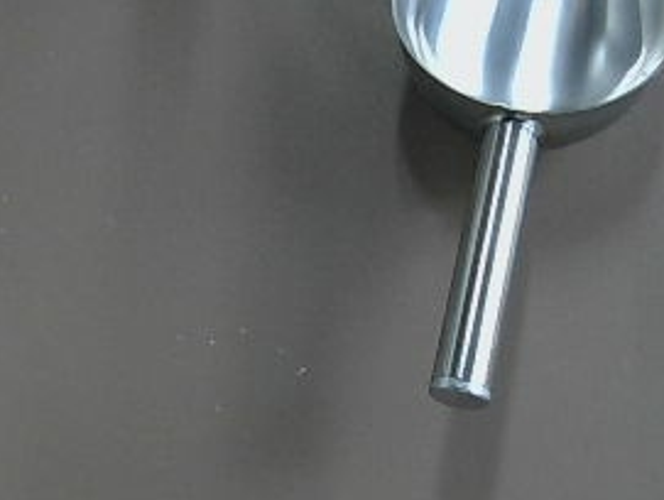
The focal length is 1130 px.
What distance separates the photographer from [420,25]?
38.8 cm

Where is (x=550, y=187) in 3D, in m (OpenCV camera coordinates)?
(0.078, -0.022, 0.406)

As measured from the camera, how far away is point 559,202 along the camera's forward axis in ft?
1.32

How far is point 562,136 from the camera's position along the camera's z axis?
377 mm

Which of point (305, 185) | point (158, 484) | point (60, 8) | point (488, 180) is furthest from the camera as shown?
point (60, 8)

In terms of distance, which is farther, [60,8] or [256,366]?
[60,8]

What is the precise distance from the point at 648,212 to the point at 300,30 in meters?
0.14

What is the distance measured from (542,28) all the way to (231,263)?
0.14 metres

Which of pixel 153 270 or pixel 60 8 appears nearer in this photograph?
pixel 153 270

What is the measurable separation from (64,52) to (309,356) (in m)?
0.15

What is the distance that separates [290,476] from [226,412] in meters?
0.03

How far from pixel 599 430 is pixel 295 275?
4.67 inches

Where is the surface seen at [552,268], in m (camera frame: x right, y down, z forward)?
(0.078, 0.006, 0.397)

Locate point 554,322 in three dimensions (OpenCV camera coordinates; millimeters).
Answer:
(78, 25, 391)

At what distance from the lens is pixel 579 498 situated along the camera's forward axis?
0.37 metres

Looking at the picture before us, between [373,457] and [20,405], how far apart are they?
124 mm

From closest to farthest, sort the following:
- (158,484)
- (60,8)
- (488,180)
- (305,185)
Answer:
1. (488,180)
2. (158,484)
3. (305,185)
4. (60,8)

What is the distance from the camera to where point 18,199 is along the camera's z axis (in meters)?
0.42

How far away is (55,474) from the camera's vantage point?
1.274ft

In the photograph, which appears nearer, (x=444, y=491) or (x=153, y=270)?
(x=444, y=491)

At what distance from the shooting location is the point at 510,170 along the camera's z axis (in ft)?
1.18

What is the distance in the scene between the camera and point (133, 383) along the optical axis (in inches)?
15.59

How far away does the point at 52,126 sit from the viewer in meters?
0.43
